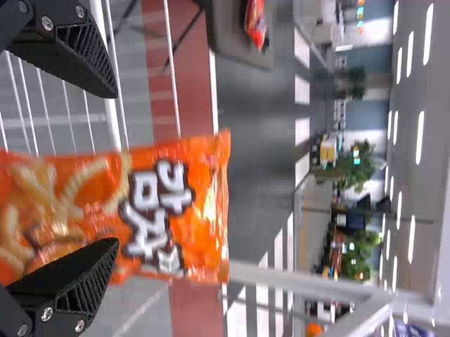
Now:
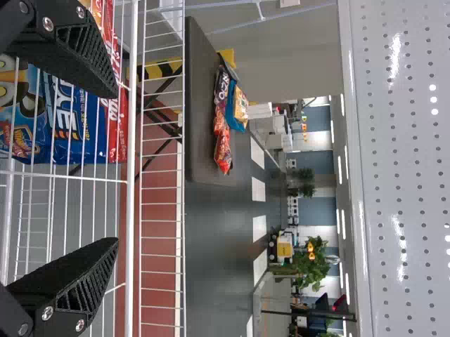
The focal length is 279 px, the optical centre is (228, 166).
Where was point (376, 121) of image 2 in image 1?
out of view
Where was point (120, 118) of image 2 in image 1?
out of view
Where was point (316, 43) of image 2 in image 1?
out of view
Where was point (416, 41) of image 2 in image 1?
out of view
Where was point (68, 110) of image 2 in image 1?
out of view
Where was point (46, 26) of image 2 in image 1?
on the gripper
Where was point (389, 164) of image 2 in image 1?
out of view
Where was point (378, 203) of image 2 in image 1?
out of view
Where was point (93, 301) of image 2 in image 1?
on the gripper
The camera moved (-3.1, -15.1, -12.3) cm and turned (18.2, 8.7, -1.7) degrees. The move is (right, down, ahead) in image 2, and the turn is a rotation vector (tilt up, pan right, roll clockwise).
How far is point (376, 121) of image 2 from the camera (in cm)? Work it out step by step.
Match in image 1: out of view, so can't triangulate
Depth ≈ 37.0 cm
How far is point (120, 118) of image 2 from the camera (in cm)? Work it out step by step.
Match in image 1: out of view, so can't triangulate
Depth ≈ 46.6 cm
